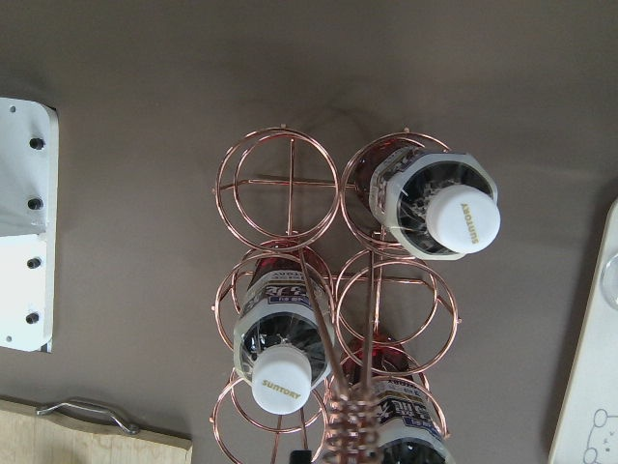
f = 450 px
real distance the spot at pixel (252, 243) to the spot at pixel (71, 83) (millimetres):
236
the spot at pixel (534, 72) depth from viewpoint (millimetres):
388
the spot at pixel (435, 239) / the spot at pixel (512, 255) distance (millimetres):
239
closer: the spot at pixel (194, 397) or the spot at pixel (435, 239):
spot at pixel (435, 239)
